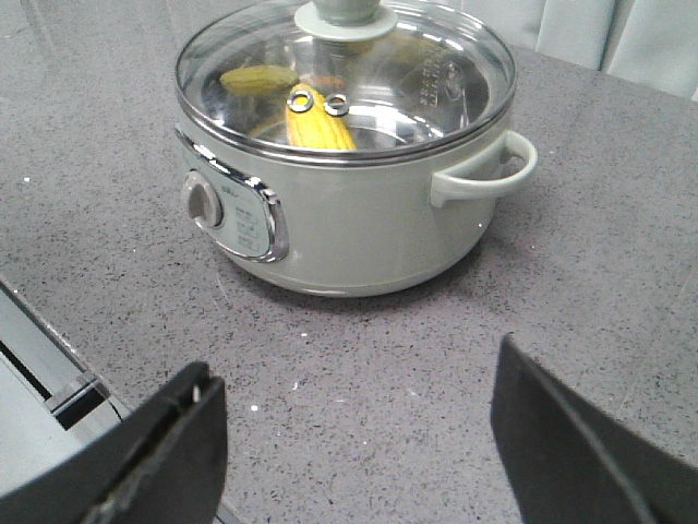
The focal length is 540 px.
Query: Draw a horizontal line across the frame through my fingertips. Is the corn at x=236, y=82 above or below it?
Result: The corn at x=236, y=82 appears above the fingertips in the frame.
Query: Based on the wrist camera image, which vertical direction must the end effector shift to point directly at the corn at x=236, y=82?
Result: It has to go up to point at the corn at x=236, y=82.
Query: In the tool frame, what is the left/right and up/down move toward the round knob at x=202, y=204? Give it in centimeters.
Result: The alignment correction needed for the round knob at x=202, y=204 in the gripper frame is 10.0 cm left and 2.7 cm down.
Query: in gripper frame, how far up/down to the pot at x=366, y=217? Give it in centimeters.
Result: The gripper's vertical error to the pot at x=366, y=217, expressed in its own frame, is 2.6 cm down.
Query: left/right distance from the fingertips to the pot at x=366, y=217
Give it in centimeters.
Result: 0.8 cm right.
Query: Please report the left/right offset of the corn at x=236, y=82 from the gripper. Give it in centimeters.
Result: Just about 8.9 cm left.
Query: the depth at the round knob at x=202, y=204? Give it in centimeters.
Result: Close to 35.7 cm.
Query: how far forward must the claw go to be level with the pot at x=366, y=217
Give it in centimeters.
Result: 21.5 cm or so.
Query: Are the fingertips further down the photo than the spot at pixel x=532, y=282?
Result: Yes.
